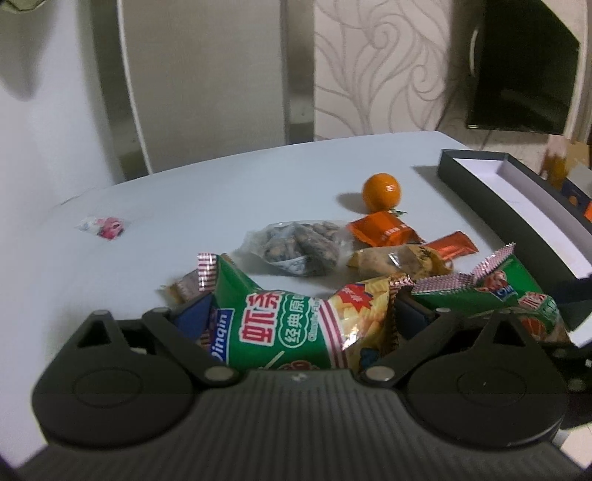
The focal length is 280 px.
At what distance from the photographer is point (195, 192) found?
344 millimetres

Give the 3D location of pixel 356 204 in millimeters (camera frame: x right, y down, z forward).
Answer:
(65, -29, 319)

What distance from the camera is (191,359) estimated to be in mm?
65

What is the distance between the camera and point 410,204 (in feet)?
1.042

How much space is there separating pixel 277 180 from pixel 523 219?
309 mm

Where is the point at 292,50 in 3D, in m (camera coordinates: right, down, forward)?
(-0.014, -0.316, 0.416)

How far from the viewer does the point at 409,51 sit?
1.737 ft

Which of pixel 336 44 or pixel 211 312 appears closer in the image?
pixel 211 312

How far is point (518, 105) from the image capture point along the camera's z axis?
0.629 metres

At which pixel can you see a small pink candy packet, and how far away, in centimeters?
(104, 226), 28.2 centimeters

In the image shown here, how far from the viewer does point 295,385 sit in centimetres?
5.7

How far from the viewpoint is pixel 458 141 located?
749 millimetres

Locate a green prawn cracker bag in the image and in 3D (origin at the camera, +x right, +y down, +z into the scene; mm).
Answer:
(296, 326), at (-2, 39, 106)

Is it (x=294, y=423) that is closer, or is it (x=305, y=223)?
(x=294, y=423)

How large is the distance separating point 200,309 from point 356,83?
0.593 meters

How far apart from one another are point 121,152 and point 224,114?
0.206 m

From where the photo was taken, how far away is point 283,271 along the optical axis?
0.778 feet

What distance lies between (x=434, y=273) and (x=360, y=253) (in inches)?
2.47

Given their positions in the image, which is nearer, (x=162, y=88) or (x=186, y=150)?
(x=162, y=88)

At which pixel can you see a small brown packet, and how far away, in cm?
(185, 289), 18.8 cm
